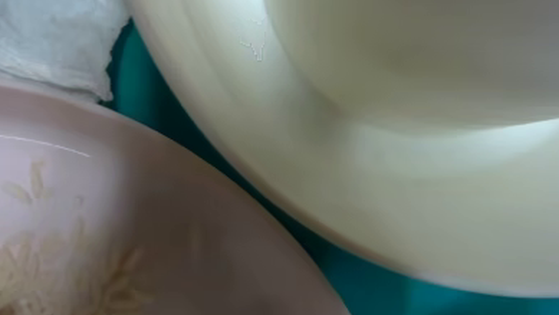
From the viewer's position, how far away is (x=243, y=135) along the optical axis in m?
0.073

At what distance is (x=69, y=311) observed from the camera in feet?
0.333

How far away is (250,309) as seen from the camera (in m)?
0.107

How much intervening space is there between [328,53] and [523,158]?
0.156 ft

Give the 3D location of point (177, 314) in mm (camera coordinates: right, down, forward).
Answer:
(-24, 37, 106)

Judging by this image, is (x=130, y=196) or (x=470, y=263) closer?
(x=470, y=263)

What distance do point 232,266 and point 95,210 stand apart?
0.110 ft

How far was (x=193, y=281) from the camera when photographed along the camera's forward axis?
4.16 inches

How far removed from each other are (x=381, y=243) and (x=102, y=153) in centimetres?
6.4

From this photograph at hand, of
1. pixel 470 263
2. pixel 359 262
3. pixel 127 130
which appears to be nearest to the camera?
pixel 470 263

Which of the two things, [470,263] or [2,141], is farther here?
[2,141]

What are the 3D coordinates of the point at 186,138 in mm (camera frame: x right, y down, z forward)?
(-22, -4, 106)

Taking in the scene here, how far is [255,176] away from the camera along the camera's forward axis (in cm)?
6.3

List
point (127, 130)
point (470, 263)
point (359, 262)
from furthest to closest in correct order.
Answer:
1. point (359, 262)
2. point (127, 130)
3. point (470, 263)

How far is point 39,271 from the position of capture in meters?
0.100

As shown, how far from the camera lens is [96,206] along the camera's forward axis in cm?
10.1

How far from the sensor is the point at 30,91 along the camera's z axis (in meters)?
0.085

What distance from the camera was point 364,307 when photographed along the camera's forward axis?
0.370 feet

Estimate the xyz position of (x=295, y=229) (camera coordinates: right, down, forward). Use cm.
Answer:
(0.3, 1.7, 11.0)

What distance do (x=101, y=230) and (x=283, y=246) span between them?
0.136 ft

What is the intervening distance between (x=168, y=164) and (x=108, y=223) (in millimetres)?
20

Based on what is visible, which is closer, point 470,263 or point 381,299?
point 470,263
